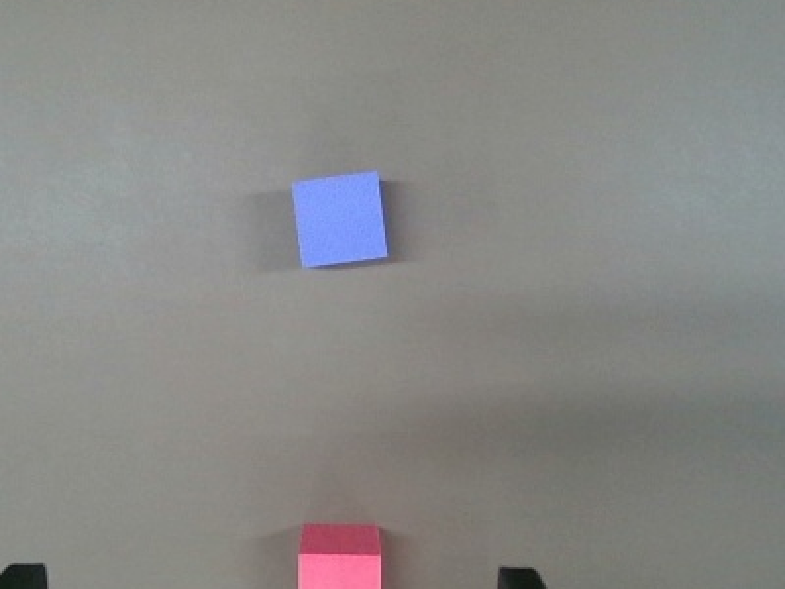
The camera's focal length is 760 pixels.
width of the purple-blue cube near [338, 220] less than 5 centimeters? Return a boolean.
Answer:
false
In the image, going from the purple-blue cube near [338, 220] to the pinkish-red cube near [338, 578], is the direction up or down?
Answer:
down
